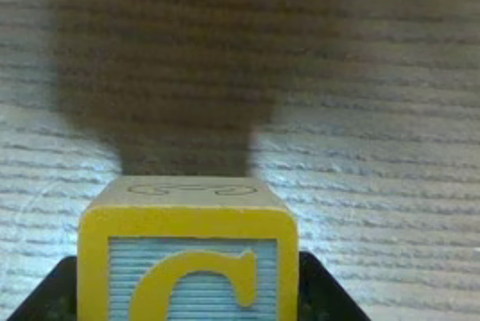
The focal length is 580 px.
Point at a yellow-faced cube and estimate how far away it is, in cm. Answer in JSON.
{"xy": [190, 239], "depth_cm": 7.7}
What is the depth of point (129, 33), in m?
0.116
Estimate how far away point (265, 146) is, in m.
0.121
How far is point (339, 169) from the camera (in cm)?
12.2
